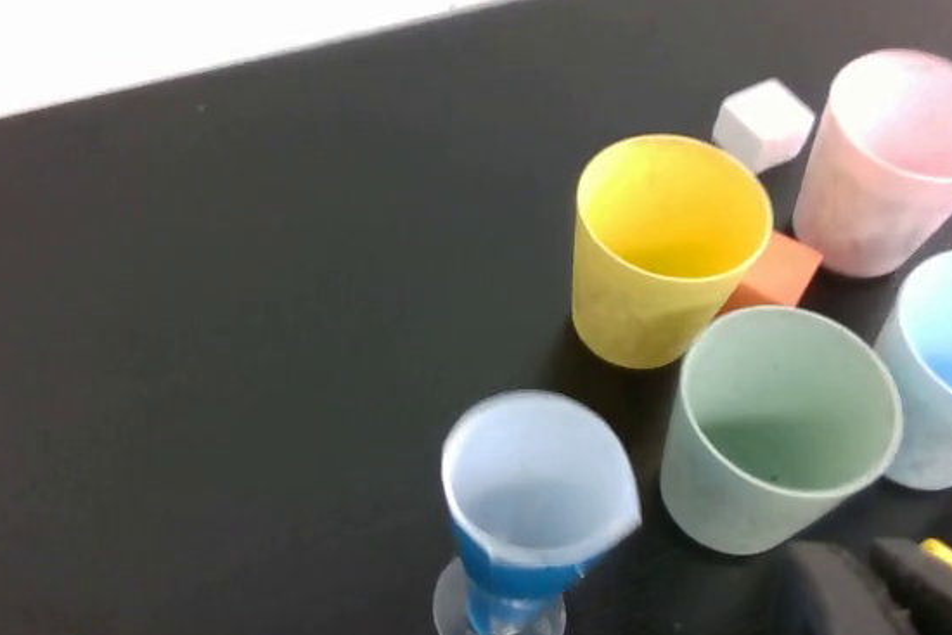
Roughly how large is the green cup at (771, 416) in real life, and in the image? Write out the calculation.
True span ≈ 10.4 cm
Endpoints: (661, 490), (871, 350)
Span in the image = √((871 − 661)² + (490 − 350)²) = 252 px
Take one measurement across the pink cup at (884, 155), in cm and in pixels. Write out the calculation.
True span ≈ 7.6 cm
Endpoints: (828, 101), (948, 216)
Span in the image = √((948 − 828)² + (216 − 101)²) = 166 px
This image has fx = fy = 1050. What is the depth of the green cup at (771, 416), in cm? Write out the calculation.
Depth = focal length × true span / span in the image = 1050 × 10.4 / 252 = 43.3 cm
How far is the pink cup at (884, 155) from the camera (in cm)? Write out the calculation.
Depth = focal length × true span / span in the image = 1050 × 7.6 / 166 = 48.1 cm
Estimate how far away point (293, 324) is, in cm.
49.7
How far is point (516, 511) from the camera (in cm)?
35.2
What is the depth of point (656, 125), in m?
0.59
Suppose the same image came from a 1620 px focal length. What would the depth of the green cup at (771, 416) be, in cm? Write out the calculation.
Depth = focal length × true span / span in the image = 1620 × 10.4 / 252 = 66.9 cm
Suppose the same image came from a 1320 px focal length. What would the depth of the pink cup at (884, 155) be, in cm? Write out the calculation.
Depth = focal length × true span / span in the image = 1320 × 7.6 / 166 = 60.4 cm
